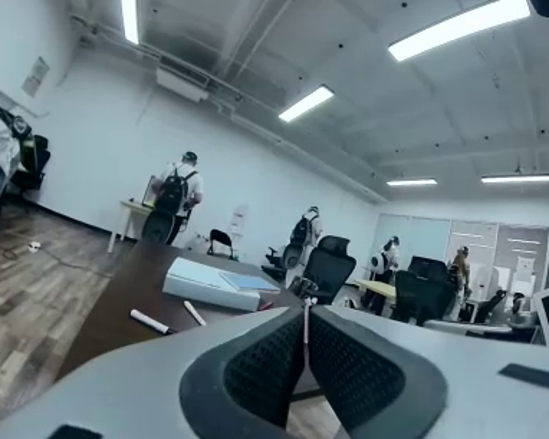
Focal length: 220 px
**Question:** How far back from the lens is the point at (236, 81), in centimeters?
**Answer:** 372

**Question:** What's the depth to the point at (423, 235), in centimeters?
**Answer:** 456

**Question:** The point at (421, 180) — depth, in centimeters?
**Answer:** 389

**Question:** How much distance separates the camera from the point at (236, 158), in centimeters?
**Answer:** 422

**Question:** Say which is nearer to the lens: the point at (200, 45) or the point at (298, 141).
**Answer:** point at (200, 45)

